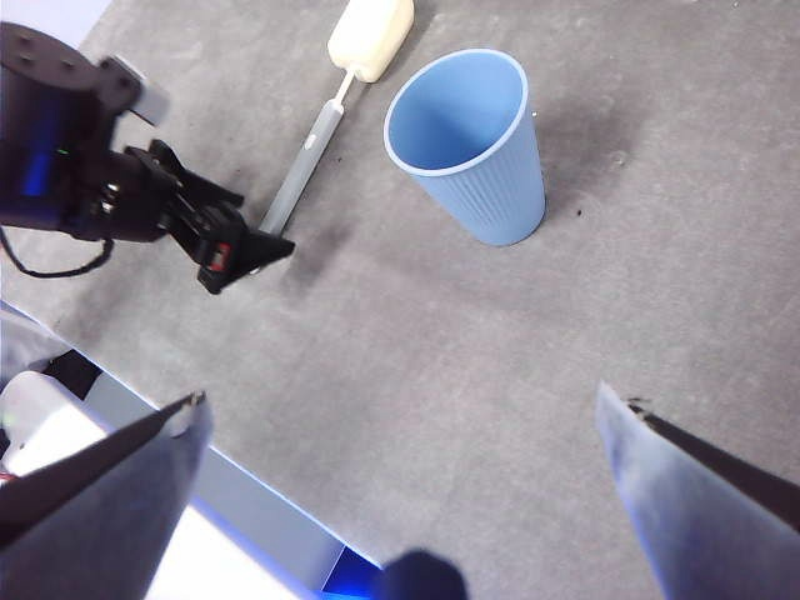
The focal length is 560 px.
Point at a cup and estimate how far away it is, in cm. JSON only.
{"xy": [468, 144], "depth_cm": 37.5}
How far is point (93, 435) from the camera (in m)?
0.476
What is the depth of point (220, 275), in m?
0.387
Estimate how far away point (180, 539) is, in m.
0.055
